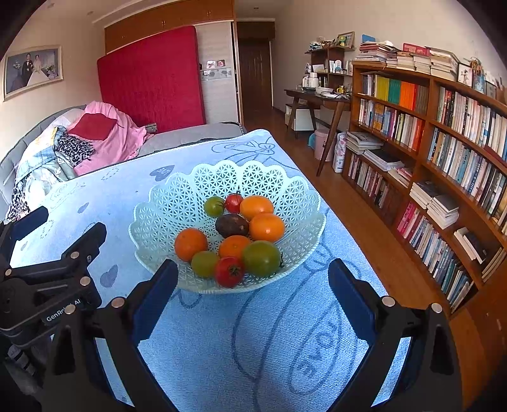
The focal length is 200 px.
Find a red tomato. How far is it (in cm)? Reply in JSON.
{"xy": [229, 269], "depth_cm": 15.5}
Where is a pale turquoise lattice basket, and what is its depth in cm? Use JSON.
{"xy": [173, 208], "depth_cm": 25.4}
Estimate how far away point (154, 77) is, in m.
2.201
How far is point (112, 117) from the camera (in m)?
1.484
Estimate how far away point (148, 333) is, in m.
0.065
